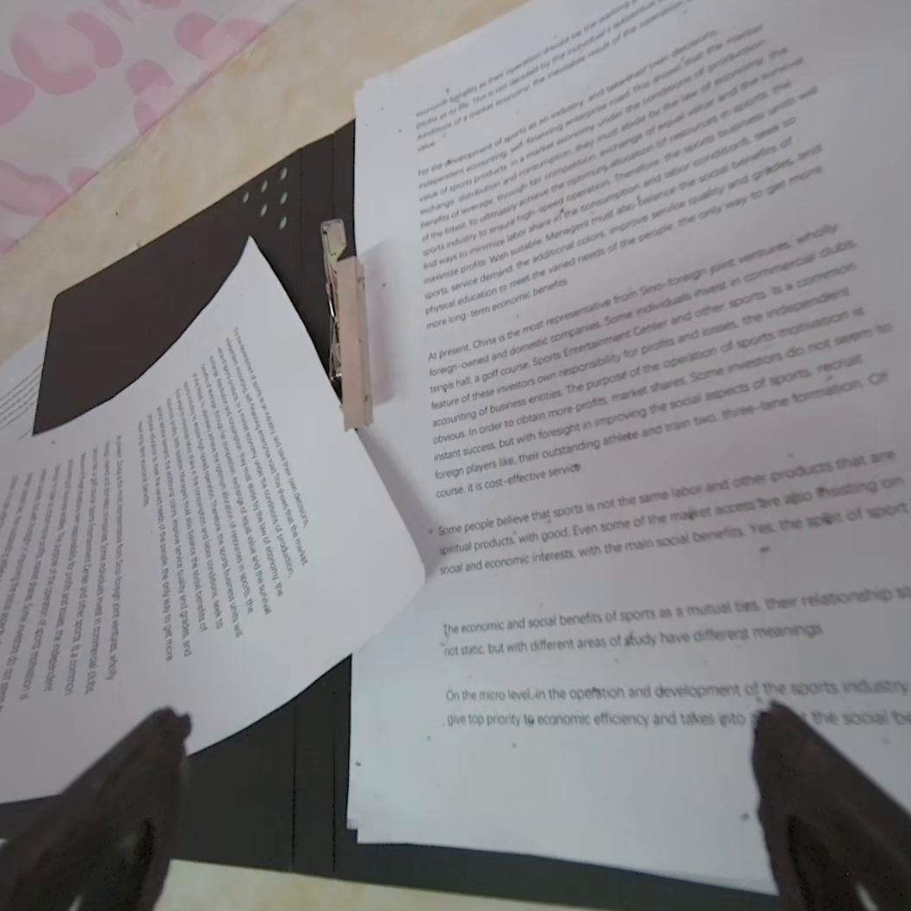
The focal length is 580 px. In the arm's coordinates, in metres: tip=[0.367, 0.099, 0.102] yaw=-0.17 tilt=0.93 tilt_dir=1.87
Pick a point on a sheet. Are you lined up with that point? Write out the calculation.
Sheet: at (736, 439)
Where the gripper would land, going straight down: (616, 688)
Offset right in the image ≈ 0.041 m
Offset up in the image ≈ 0.064 m
Image right, in the arm's axes = (cos(yaw), sin(yaw)) = (cos(-0.17), sin(-0.17)) = (0.986, -0.169)
Image up, in the arm's axes = (-sin(yaw), cos(yaw)) = (0.169, 0.986)
Move = offset right × image right + offset up × image up = 0.041 × (0.986, -0.169) + 0.064 × (0.169, 0.986) = (0.051, 0.056) m
Goal = tip + move = (0.367, 0.099) + (0.051, 0.056) = (0.418, 0.155) m
Length of the move = √(0.051² + 0.056²) = 0.076 m
Lined up (within 0.02 m)? 0.076 ≥ 0.02, so no
